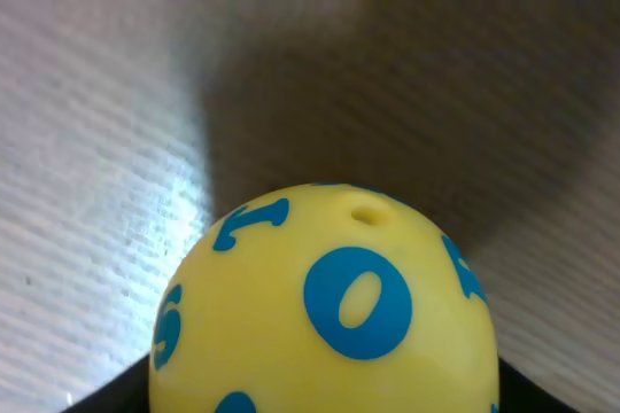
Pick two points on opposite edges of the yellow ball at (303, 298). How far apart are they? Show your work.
True span ~ 6.2 cm
Edges: (163, 298), (485, 298)
Span in the image = 485 - 163 = 322 px
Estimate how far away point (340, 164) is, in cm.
9.6
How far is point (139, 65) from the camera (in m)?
0.086
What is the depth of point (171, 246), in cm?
10.3
